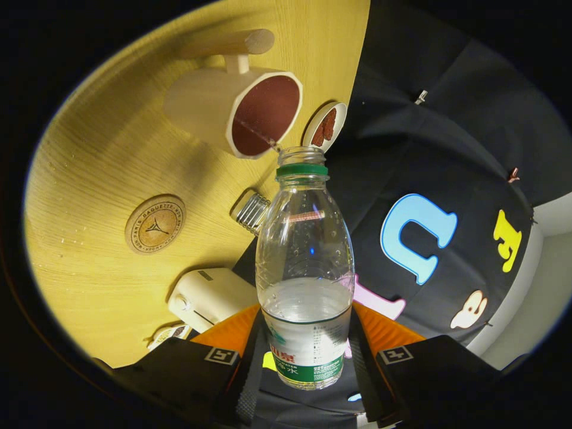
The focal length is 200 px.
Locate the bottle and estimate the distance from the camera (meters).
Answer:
[304, 268], 0.097 meters

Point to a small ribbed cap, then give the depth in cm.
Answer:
[251,213], 39.3 cm

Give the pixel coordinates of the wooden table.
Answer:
(102,179)

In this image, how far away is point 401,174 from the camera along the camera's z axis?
641 millimetres

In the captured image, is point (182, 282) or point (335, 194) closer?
point (182, 282)

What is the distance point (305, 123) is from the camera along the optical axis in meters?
0.44

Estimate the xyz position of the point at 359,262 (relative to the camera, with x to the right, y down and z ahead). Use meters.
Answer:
(0.237, 0.180, 0.587)

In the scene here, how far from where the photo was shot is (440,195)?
597 mm

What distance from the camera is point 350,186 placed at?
65.5 cm

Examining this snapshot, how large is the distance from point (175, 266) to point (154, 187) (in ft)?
0.59

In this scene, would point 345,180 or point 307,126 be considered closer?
point 307,126

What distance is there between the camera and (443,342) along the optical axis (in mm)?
48

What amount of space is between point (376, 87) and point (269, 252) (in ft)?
3.33

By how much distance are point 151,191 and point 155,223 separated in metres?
0.05

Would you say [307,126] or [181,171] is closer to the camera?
[181,171]

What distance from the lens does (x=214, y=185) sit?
31.0 centimetres

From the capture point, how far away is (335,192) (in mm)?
656

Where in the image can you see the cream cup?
(233, 110)

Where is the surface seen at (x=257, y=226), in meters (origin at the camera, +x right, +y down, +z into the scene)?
(-0.060, 0.027, 0.407)

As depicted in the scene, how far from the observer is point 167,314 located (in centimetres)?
34.2

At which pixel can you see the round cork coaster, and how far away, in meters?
(155,223), 0.227 meters

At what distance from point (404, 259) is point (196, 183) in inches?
25.86
